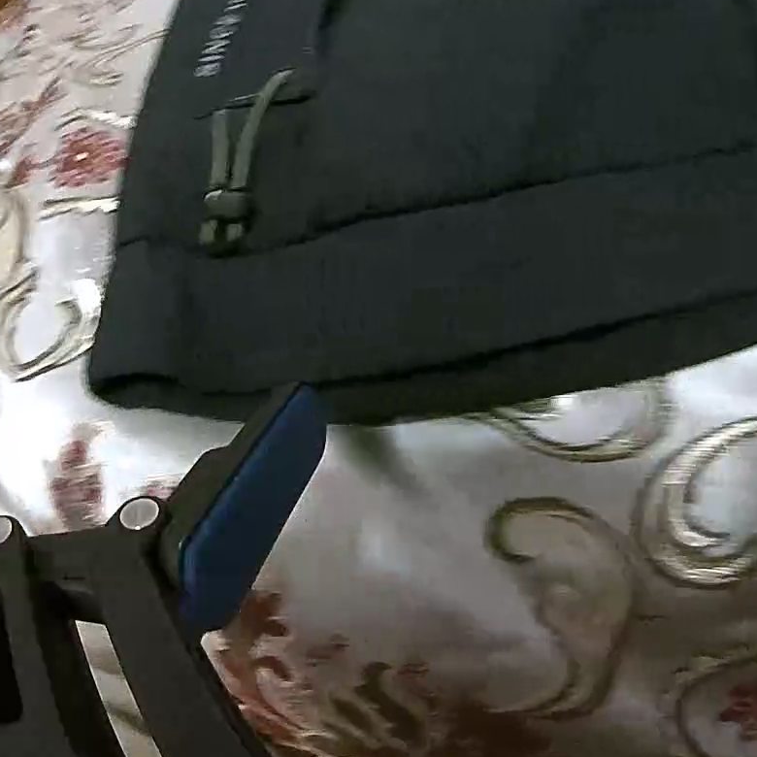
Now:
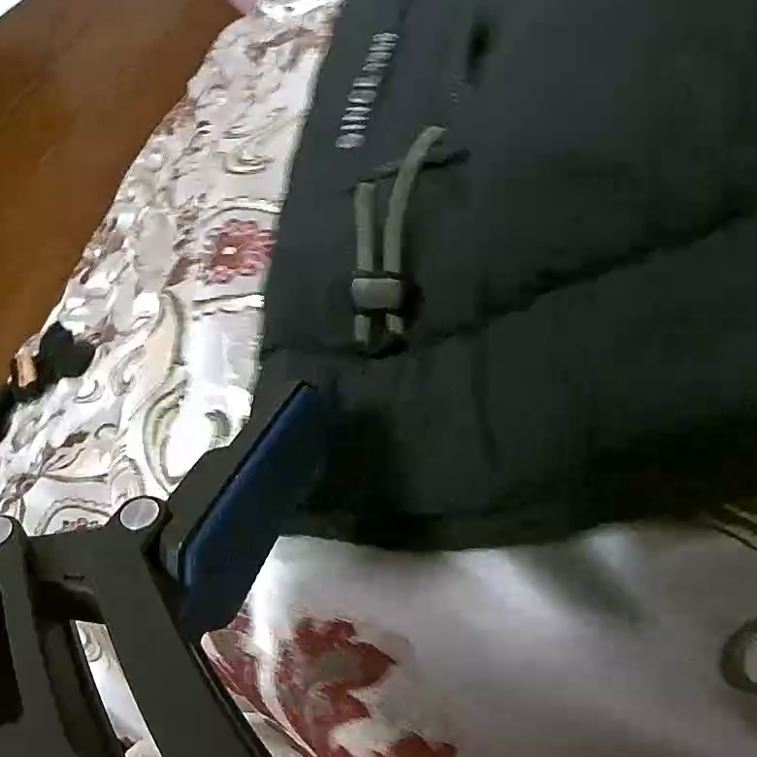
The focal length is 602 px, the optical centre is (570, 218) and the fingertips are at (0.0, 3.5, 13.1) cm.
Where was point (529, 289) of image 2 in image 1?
[355, 215]
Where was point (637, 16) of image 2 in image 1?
[475, 9]
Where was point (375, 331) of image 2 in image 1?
[218, 235]
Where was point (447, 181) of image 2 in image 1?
[292, 117]
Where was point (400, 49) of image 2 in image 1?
out of view
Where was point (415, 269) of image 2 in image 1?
[256, 187]
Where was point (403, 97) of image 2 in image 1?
[259, 37]
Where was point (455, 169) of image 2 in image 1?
[300, 107]
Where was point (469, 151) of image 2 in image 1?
[314, 94]
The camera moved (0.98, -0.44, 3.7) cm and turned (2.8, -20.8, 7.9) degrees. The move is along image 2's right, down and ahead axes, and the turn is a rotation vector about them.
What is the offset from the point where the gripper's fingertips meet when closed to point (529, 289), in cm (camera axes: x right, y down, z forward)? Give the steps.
In image 1: (355, 215)
Lens distortion: too large to triangulate
Depth ≈ 12.5 cm
Right of the camera = (x - centre x) · depth / focal length = (529 - 570) · 12.5 / 602 = -0.9 cm
Down from the camera = (y - centre y) · depth / focal length = (289 - 218) · 12.5 / 602 = 1.5 cm
From the fingertips = (right, down, depth) - fingertips = (-0.9, 1.5, 12.5) - (0.0, 3.5, 13.1) = (-0.9, -2.0, -0.6) cm
Between the fingers? no
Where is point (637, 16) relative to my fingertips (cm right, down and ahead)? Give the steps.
In image 1: (475, 9)
Lens distortion: too large to triangulate
Depth ≈ 14.1 cm
Right of the camera ≈ 1.6 cm
Down from the camera ≈ -4.9 cm
From the fingertips = (right, down, depth) - fingertips = (1.6, -4.9, 14.1) - (0.0, 3.5, 13.1) = (1.6, -8.4, 1.0) cm
Between the fingers? no
